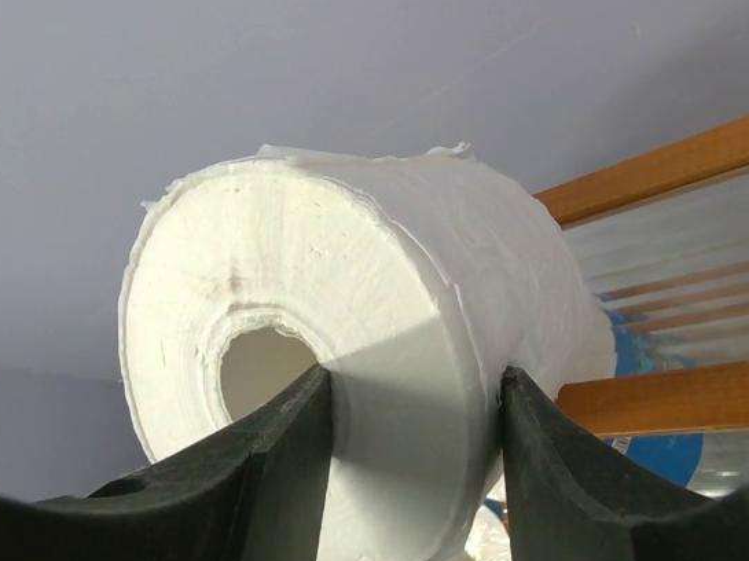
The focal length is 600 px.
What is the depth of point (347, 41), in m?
0.281
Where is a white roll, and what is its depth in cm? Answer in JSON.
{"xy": [384, 268], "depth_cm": 12.3}
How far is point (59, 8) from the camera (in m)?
0.263
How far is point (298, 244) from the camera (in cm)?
13.0
